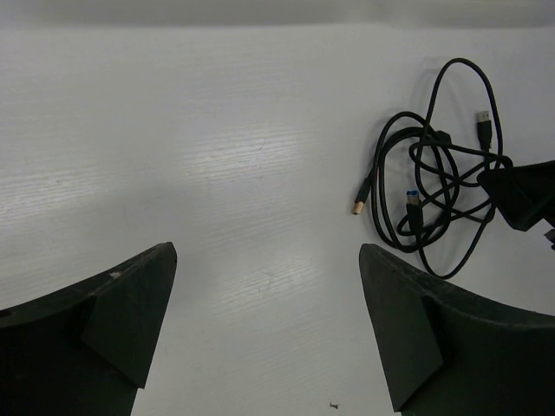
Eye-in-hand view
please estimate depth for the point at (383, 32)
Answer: Roughly 35.7cm
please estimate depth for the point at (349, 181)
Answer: Roughly 34.3cm
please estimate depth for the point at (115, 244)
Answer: Roughly 25.3cm
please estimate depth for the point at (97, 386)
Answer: Roughly 8.9cm
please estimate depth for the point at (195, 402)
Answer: Roughly 28.1cm
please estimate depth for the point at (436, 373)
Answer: Roughly 8.0cm
